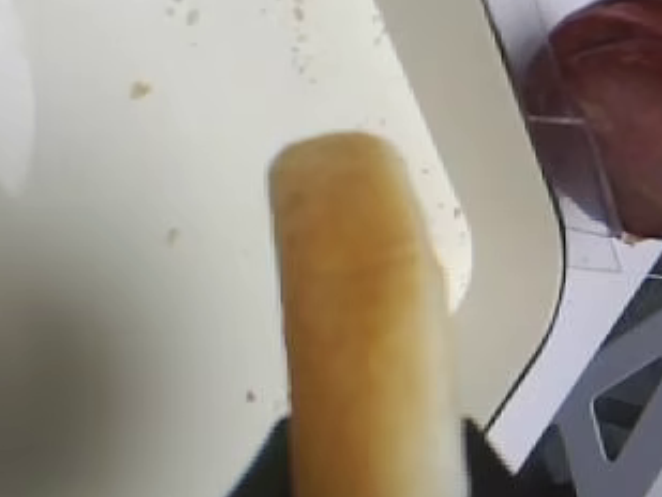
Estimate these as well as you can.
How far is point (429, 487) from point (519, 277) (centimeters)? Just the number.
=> 19.4
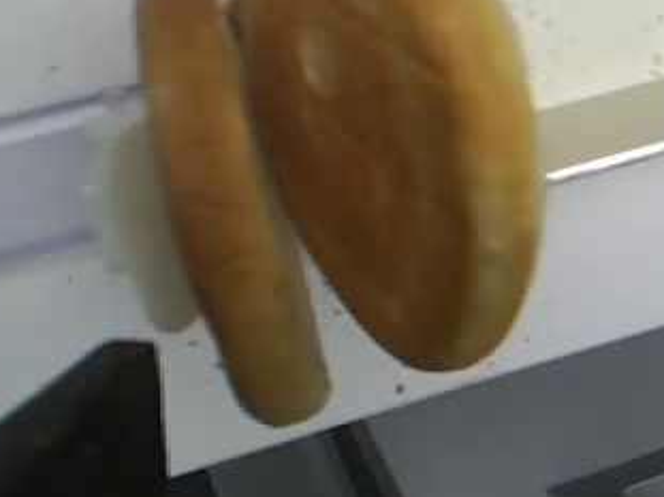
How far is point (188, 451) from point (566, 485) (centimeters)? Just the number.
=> 29.1
